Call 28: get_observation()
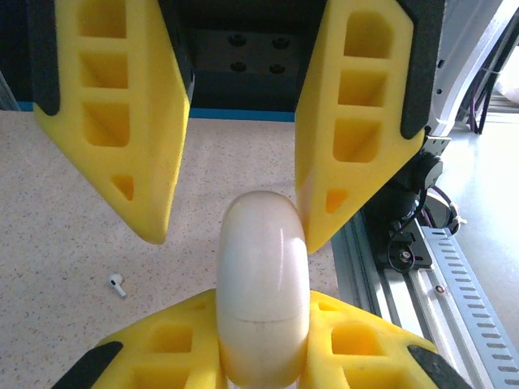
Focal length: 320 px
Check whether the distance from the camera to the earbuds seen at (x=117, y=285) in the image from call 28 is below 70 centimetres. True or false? True.
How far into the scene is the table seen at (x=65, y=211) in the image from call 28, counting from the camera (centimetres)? From the look of it, the table seen at (x=65, y=211) in the image from call 28 is 44.8 centimetres from the camera.
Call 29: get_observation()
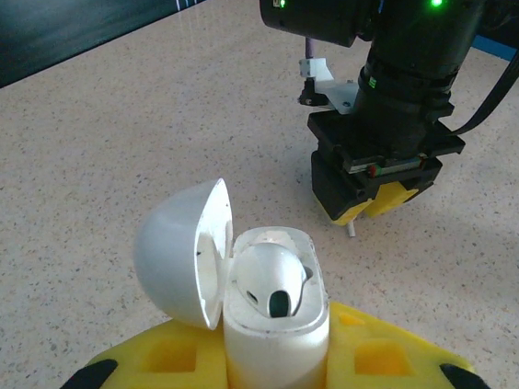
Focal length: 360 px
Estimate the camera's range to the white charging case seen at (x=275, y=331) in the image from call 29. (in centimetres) The camera sees the white charging case seen at (x=275, y=331) in the image from call 29 at a depth of 5.9 centimetres.
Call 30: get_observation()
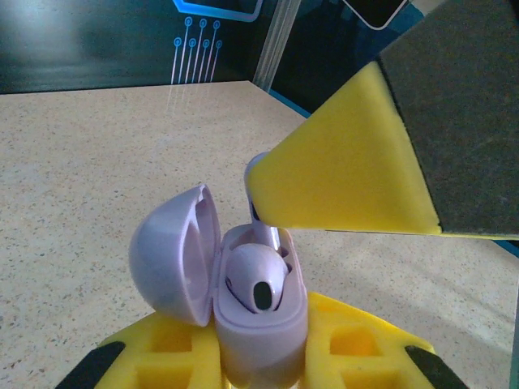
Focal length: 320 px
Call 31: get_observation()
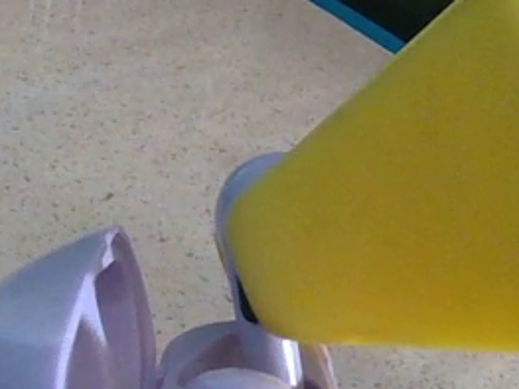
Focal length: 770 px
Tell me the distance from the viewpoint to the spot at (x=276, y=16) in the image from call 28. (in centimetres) Looking through the camera, the spot at (x=276, y=16) in the image from call 28 is about 10.6 centimetres away.
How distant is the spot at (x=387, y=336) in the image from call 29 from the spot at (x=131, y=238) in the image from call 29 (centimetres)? In the real scene, the spot at (x=131, y=238) in the image from call 29 and the spot at (x=387, y=336) in the image from call 29 are separated by 29.8 centimetres, point to point.
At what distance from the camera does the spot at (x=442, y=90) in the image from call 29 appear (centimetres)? The spot at (x=442, y=90) in the image from call 29 has a depth from the camera of 21.5 centimetres.
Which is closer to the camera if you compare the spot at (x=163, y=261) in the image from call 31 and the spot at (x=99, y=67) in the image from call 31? From the camera's viewpoint, the closer of the spot at (x=163, y=261) in the image from call 31 and the spot at (x=99, y=67) in the image from call 31 is the spot at (x=163, y=261) in the image from call 31.
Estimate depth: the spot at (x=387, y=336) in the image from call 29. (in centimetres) The range from the camera to the spot at (x=387, y=336) in the image from call 29 is 6.7 centimetres.
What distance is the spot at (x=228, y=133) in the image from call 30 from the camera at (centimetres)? Seen from the camera, the spot at (x=228, y=133) in the image from call 30 lies at a depth of 57.3 centimetres.
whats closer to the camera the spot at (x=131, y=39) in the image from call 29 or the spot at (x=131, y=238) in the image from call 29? From the camera's viewpoint, the closer of the spot at (x=131, y=39) in the image from call 29 and the spot at (x=131, y=238) in the image from call 29 is the spot at (x=131, y=238) in the image from call 29.
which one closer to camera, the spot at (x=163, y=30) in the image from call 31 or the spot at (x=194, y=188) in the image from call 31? Comparing the spot at (x=163, y=30) in the image from call 31 with the spot at (x=194, y=188) in the image from call 31, the nearer to the camera is the spot at (x=194, y=188) in the image from call 31.
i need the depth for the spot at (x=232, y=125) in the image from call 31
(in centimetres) The spot at (x=232, y=125) in the image from call 31 has a depth from the camera of 55.1 centimetres.
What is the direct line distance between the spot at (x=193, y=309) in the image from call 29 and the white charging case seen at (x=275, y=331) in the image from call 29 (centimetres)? A string stretched from the spot at (x=193, y=309) in the image from call 29 to the white charging case seen at (x=275, y=331) in the image from call 29 would measure 1.5 centimetres.
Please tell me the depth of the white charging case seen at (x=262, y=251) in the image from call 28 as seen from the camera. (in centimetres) From the lens, the white charging case seen at (x=262, y=251) in the image from call 28 is about 6.2 centimetres away.
